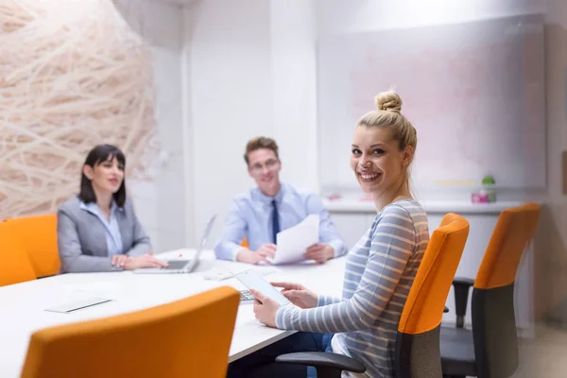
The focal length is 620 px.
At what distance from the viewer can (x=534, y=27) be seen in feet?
7.48

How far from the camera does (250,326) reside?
1.88 metres

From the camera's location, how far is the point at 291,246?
2734 mm

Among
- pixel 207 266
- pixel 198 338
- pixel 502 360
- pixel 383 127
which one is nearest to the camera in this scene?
pixel 198 338

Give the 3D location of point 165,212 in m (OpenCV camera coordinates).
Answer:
(-0.98, 0.19, 5.14)

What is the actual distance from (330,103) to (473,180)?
47.8 inches

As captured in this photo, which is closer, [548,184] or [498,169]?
[548,184]

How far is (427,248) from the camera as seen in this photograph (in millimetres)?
1691

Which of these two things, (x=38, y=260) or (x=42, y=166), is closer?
(x=38, y=260)

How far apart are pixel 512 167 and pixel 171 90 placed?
3213mm

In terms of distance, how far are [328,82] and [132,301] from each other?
2.87 m

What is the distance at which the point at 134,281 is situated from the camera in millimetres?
2588

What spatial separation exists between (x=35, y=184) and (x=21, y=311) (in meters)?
2.05

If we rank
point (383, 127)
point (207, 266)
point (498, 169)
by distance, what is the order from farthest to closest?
point (498, 169) → point (207, 266) → point (383, 127)

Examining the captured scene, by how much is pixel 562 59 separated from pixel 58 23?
319cm

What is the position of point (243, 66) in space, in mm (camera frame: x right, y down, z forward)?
(-328, -999, 5035)

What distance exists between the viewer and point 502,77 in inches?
112

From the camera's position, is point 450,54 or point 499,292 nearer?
point 499,292

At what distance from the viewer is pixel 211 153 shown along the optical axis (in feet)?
17.2

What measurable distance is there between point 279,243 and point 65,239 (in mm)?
1047

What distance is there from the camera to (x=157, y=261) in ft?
9.33

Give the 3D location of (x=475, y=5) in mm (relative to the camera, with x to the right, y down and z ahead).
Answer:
(1250, -1195, 4012)

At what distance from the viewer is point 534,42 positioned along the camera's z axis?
2338 mm
